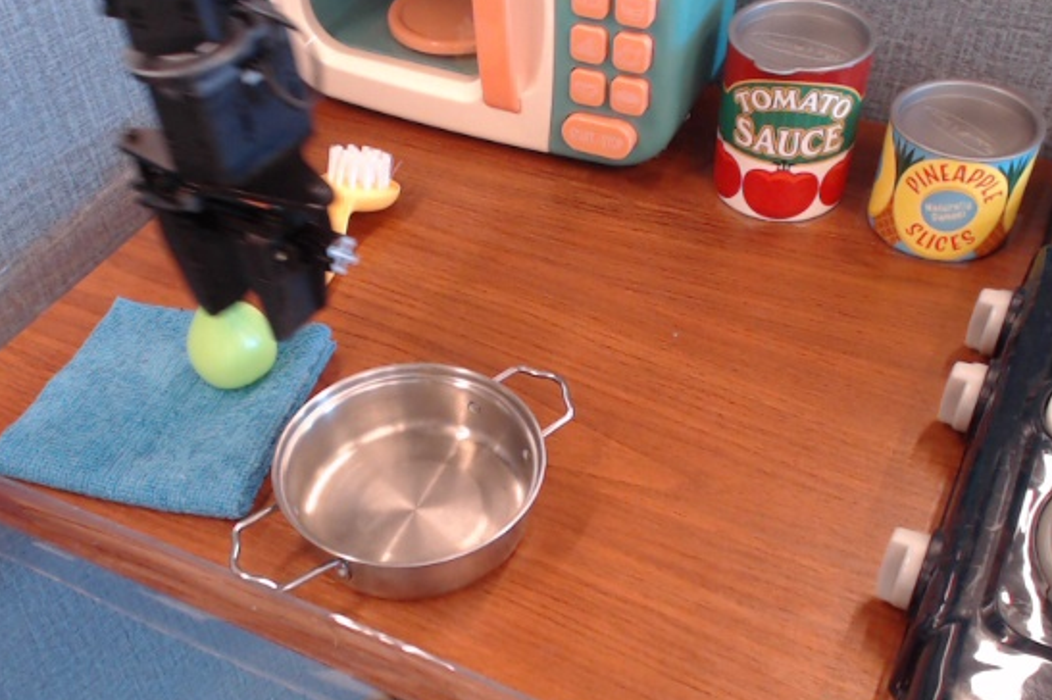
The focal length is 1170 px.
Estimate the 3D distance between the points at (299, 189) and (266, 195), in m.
0.011
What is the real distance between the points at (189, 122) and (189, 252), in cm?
6.2
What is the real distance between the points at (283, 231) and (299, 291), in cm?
3.5
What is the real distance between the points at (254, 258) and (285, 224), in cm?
1.8
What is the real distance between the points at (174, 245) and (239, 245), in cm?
2.8
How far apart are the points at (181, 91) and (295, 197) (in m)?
0.049
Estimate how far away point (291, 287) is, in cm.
41.7
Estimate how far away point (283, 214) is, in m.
0.404
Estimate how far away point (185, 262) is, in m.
0.443
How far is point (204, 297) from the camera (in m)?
0.453
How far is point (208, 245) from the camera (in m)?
0.446
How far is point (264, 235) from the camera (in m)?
0.403
